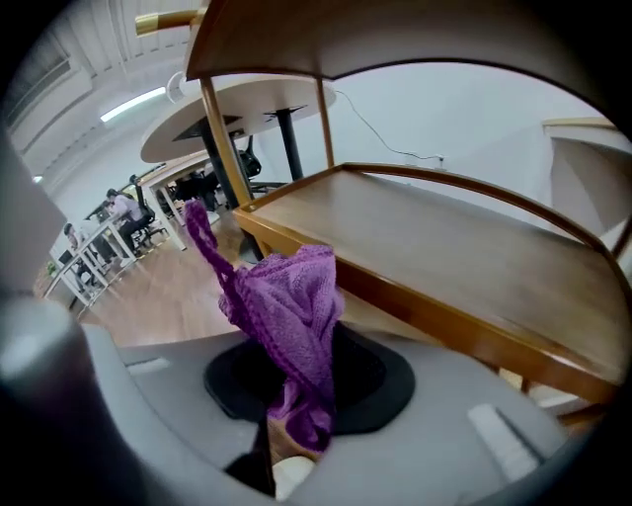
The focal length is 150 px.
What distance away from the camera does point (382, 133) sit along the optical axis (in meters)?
0.817

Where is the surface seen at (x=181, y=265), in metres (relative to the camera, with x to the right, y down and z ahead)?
(-1.166, 0.133, 1.026)

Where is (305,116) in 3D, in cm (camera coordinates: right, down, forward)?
(-6.7, -86.2, 76.7)

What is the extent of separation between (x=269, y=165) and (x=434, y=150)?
2.152 metres

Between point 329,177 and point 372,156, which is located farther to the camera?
point 372,156

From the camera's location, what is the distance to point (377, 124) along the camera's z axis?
791mm

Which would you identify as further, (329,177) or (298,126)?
(298,126)

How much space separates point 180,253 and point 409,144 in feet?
6.952

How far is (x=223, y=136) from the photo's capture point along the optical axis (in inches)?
6.20

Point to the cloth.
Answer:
(291, 317)

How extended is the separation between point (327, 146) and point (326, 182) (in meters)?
0.111

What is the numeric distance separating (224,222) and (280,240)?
169.6 cm

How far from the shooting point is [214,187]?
152.6cm

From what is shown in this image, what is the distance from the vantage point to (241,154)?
146.3 centimetres

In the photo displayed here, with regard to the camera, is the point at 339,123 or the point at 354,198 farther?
the point at 339,123

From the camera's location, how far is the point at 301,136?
1360mm

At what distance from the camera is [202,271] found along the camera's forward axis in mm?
912

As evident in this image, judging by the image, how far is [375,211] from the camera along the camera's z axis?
0.173m

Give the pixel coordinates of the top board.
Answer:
(346, 39)
